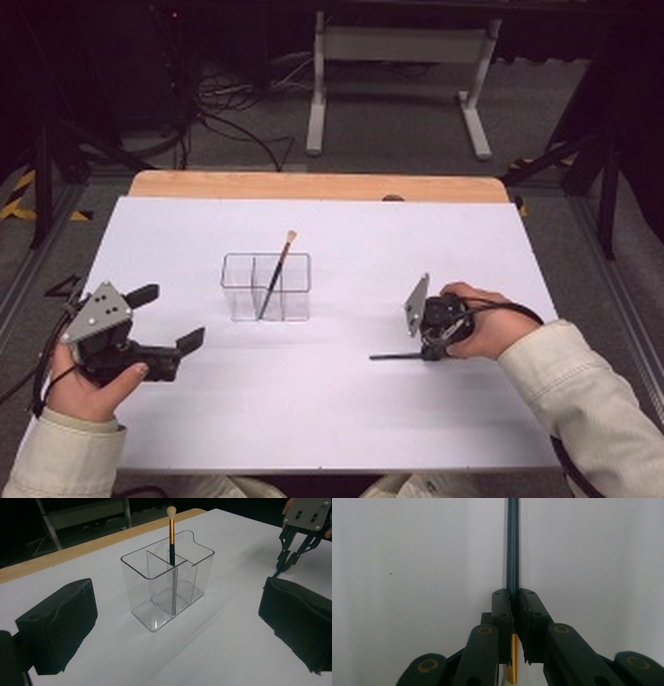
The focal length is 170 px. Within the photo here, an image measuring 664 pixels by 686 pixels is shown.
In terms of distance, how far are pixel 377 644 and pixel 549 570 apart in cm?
12.7

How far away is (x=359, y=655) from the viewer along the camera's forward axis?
0.12 m

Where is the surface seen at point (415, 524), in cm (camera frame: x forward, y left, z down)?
(10.4, 5.0, -4.2)

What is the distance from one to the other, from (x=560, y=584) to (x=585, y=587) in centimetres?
1.6

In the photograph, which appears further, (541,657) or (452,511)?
(452,511)

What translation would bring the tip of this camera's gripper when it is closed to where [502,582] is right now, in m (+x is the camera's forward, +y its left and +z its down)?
(-0.006, 0.006, -0.013)

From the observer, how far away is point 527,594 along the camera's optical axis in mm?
88

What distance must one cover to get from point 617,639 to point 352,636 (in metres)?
0.18

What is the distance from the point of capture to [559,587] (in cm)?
10.8

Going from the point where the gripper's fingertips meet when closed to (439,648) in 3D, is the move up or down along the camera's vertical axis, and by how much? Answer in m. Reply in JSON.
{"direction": "down", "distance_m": 0.033}

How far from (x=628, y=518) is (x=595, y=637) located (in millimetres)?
76

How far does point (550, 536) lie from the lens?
104 mm

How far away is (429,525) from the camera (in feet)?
0.34

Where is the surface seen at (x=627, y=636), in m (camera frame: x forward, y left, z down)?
(0.112, -0.087, 0.030)

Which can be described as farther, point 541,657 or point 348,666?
point 348,666

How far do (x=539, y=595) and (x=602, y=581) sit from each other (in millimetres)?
41

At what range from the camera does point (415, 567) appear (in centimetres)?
10.9

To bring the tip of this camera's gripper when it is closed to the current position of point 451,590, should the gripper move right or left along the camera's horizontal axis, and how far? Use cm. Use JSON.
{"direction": "left", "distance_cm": 3.9}

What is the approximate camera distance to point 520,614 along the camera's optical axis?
87 mm

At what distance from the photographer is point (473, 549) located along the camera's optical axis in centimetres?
10.6

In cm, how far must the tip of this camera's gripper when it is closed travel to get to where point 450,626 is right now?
4.4

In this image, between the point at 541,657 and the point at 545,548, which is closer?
the point at 541,657

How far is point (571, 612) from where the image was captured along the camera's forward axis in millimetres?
111

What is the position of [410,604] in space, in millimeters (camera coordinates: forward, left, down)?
(113, 58, 9)

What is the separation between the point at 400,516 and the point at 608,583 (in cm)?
13.6
